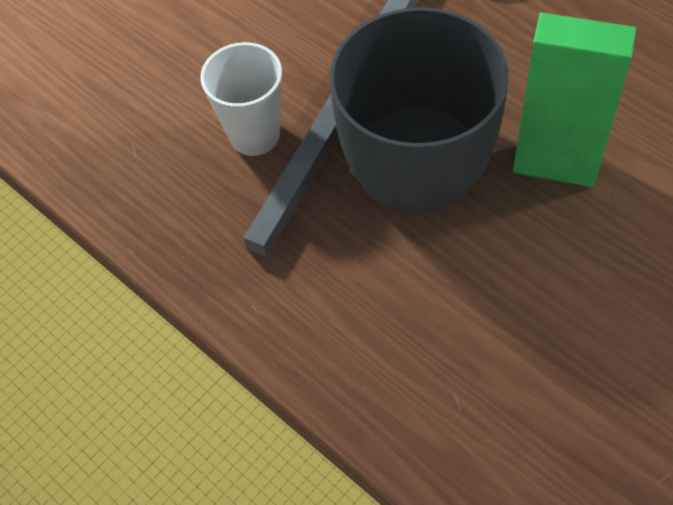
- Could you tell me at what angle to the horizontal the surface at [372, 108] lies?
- about 76 deg
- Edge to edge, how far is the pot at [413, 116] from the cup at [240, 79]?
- about 41 millimeters
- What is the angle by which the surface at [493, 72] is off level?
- about 89 deg
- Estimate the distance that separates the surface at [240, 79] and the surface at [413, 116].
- about 137 millimeters
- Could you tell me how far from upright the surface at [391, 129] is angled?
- about 90 deg
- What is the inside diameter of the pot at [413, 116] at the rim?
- about 115 millimeters
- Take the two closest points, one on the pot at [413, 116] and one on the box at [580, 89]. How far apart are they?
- about 12 millimeters
